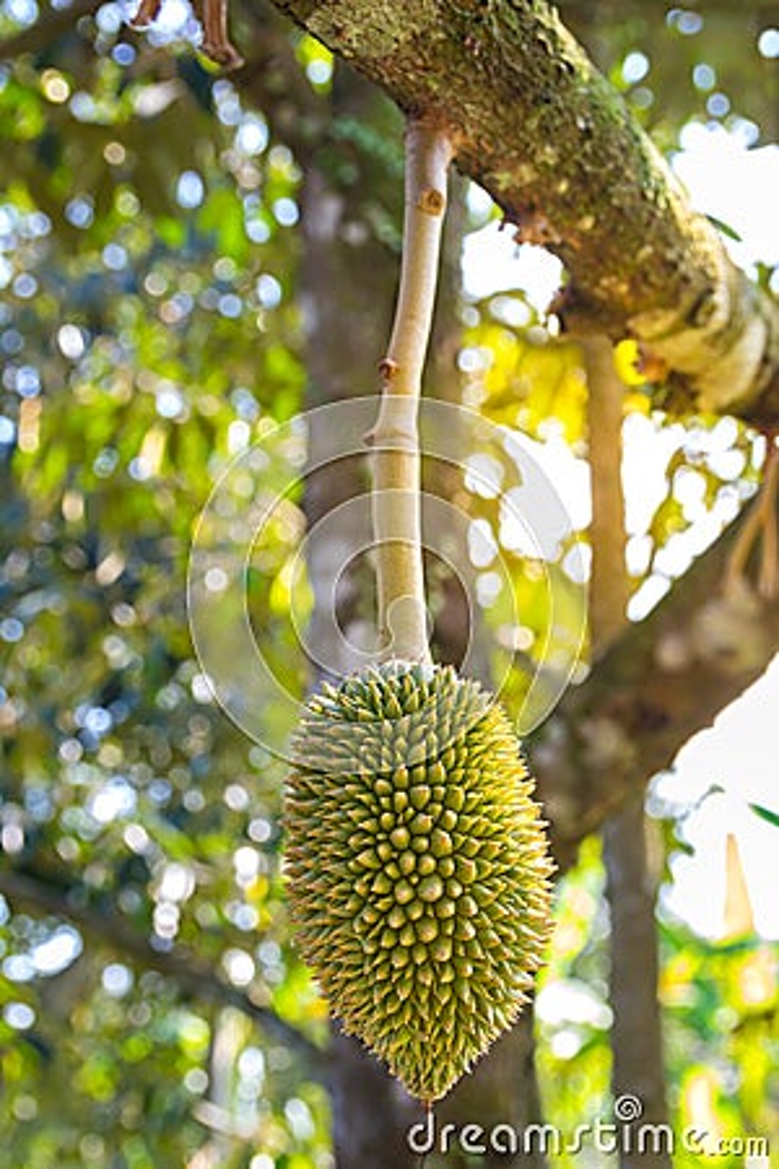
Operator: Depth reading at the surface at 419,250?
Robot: 75.4 cm
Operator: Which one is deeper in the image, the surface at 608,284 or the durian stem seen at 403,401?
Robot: The surface at 608,284
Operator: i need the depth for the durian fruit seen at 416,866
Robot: 77.5 cm
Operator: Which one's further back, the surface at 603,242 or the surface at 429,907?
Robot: The surface at 603,242
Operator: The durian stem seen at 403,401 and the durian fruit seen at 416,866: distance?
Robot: 15.1 cm
